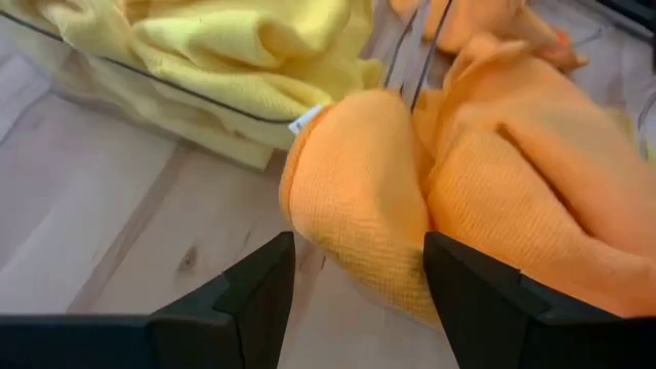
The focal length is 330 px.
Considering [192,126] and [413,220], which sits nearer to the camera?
[413,220]

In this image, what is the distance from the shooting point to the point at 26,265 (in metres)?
0.194

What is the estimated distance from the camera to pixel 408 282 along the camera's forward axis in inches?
4.32

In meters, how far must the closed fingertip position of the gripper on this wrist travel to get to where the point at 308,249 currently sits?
0.131

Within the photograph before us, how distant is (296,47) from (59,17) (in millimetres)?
101

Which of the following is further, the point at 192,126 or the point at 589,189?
the point at 192,126

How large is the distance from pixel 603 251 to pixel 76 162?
0.298 metres

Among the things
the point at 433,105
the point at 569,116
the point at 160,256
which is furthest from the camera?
the point at 433,105

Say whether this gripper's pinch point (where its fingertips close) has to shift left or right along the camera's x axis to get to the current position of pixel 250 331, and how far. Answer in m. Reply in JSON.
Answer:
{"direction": "left", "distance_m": 0.026}

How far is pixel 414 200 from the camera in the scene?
0.134 metres

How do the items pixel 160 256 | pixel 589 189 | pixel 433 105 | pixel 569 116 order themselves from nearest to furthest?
pixel 589 189 → pixel 569 116 → pixel 160 256 → pixel 433 105

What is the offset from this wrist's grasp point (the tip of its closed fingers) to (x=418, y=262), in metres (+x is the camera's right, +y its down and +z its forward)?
(0.019, 0.006, 0.001)

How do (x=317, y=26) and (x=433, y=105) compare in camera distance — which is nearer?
(x=317, y=26)

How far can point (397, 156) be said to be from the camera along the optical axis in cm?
13.1

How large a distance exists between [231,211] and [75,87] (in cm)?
14.7

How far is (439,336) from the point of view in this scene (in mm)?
233

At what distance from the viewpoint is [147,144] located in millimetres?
237

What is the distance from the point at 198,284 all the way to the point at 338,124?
14.9 cm

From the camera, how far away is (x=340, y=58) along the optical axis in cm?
20.6

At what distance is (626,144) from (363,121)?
146 mm

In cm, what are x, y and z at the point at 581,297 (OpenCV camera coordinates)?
(10.1, 4.5, 13.3)

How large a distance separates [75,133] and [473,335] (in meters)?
0.270

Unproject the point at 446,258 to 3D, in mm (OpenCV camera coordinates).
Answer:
(31, 19, 89)

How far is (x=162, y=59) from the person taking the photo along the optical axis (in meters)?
0.154

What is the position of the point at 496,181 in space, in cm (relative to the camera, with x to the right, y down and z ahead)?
(7.0, -0.2, 14.0)

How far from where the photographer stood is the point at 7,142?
0.711 feet

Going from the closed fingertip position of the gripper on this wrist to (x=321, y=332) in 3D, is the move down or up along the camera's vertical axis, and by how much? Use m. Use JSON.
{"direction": "down", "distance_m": 0.076}
